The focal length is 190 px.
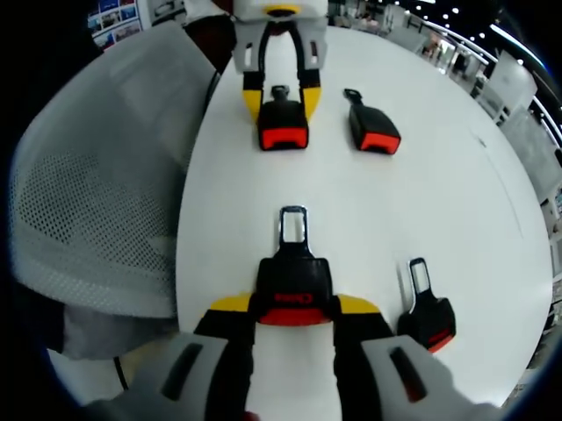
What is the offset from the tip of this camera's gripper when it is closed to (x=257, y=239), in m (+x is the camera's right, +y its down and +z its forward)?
(-0.028, -0.042, 0.022)

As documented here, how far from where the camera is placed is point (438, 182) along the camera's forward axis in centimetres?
17.3

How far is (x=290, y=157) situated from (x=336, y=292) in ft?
0.441

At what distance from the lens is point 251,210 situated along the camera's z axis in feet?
0.520

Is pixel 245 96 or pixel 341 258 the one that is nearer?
pixel 341 258

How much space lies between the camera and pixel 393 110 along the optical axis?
0.775 feet

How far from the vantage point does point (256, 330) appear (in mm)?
116

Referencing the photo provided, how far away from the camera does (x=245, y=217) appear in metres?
0.156

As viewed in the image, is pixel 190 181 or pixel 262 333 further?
pixel 190 181

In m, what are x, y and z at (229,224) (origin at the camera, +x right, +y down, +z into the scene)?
(-0.049, 0.009, 0.152)

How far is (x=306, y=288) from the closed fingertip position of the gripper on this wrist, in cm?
2.1

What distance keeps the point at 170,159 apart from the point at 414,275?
285 millimetres

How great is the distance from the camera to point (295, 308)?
4.08 inches

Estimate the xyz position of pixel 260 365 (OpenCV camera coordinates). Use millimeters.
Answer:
(-20, 112, 103)

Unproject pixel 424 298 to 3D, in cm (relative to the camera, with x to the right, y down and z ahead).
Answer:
(10.8, 6.6, 10.6)

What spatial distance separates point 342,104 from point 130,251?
1.018ft

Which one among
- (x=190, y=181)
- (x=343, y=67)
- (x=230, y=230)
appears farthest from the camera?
(x=343, y=67)

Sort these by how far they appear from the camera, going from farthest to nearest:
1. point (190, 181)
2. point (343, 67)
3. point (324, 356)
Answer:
point (343, 67) → point (190, 181) → point (324, 356)

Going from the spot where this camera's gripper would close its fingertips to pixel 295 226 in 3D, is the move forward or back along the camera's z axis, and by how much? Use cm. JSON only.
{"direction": "forward", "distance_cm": 2.6}

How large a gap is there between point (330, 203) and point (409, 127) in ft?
0.665

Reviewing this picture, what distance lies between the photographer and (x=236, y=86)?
26.5 centimetres

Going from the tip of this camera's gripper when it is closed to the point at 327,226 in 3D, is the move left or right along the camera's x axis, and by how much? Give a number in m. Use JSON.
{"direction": "right", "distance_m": 0.029}

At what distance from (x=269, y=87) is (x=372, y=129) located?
19.7 cm

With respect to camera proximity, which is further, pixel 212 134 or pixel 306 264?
pixel 212 134

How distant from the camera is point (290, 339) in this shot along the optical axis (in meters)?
0.113

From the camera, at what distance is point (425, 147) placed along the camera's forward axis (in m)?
0.199

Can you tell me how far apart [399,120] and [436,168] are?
0.098 meters
